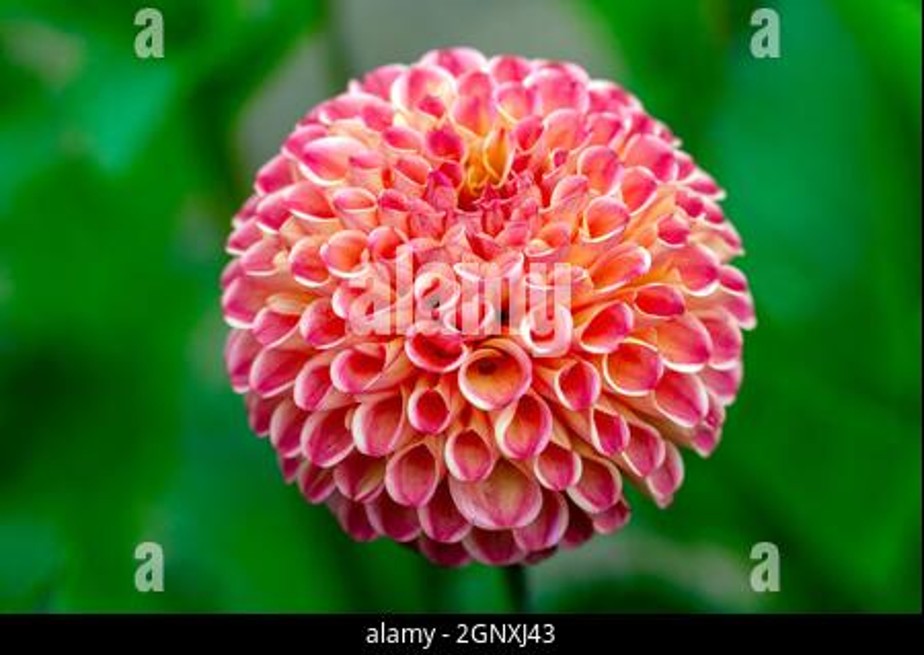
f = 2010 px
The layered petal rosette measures sixty-three millimetres across.
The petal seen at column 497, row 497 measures eleven millimetres across.
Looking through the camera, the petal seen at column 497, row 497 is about two hundred forty-seven millimetres away.
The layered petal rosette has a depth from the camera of two hundred forty-three millimetres.
